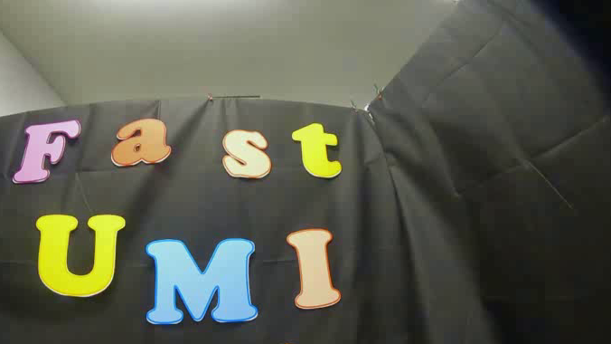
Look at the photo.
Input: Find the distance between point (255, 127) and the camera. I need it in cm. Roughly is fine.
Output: Around 112 centimetres
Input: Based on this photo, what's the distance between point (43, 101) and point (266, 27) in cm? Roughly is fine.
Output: Around 218 centimetres
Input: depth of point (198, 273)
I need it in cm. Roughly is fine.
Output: Around 76 centimetres
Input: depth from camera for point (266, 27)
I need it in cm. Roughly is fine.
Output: Around 202 centimetres
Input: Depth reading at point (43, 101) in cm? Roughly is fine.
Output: Around 188 centimetres
